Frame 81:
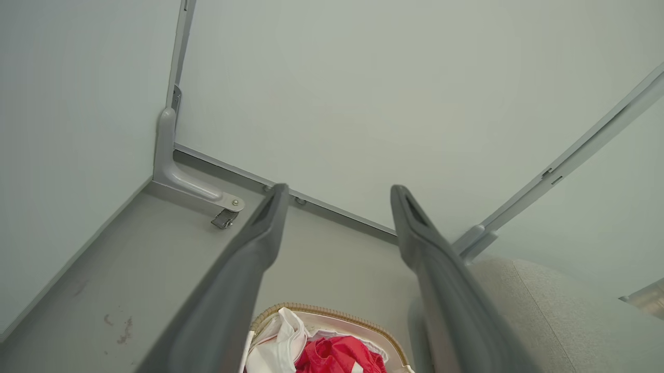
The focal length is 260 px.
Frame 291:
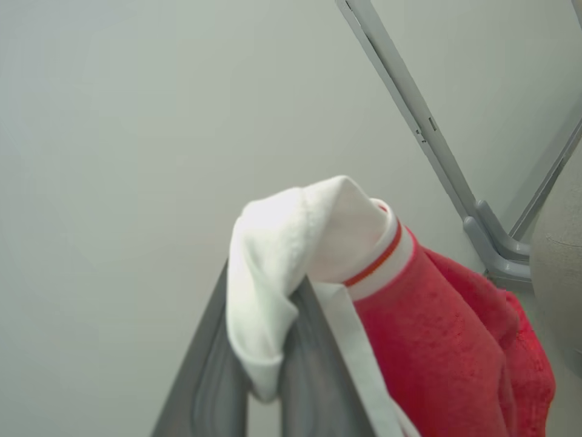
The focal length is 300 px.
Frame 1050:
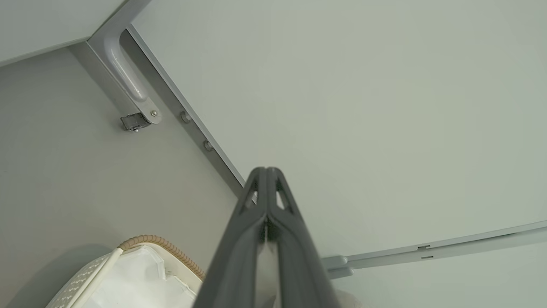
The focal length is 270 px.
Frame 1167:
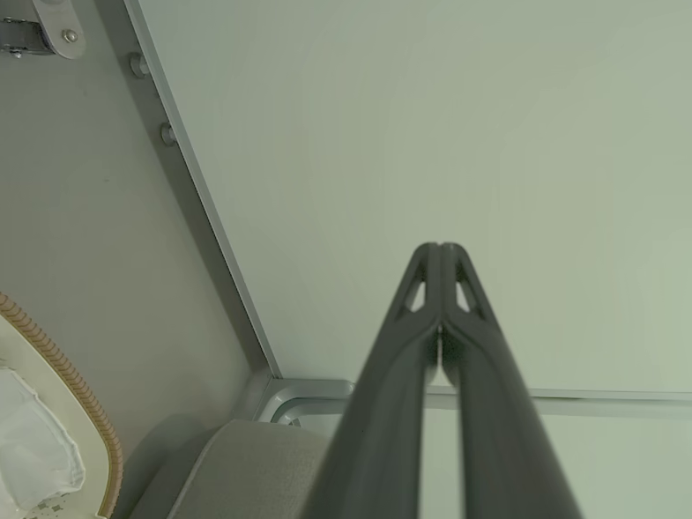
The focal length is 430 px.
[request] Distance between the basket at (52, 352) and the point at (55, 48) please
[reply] 32.3 centimeters
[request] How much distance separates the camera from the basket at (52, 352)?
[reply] 41.2 centimeters
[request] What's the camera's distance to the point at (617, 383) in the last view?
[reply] 75.8 centimeters
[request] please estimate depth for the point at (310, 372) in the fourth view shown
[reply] 94.5 centimeters
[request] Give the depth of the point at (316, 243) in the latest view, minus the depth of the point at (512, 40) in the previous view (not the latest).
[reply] 26.1 centimeters
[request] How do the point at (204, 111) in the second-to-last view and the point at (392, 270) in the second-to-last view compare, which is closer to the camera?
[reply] The point at (204, 111) in the second-to-last view
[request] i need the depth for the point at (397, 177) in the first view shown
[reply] 71.9 centimeters
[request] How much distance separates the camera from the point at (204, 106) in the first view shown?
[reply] 59.8 centimeters
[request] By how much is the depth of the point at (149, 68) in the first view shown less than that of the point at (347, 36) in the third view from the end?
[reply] 23.4 centimeters
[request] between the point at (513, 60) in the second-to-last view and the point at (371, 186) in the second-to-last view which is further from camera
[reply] The point at (371, 186) in the second-to-last view
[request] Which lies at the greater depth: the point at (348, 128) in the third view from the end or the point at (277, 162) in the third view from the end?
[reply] The point at (348, 128) in the third view from the end
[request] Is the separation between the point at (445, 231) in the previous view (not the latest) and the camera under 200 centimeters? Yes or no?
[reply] Yes
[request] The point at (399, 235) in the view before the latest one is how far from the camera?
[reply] 81.5 centimeters
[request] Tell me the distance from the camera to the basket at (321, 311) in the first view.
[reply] 44.0 centimeters
